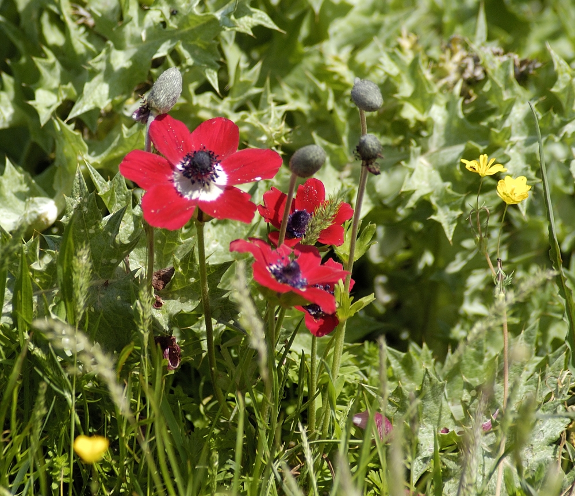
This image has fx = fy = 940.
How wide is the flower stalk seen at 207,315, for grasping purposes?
About 0.003 meters

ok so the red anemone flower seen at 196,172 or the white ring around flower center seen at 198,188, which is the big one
The red anemone flower

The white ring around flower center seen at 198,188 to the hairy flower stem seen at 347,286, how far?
About 0.071 meters

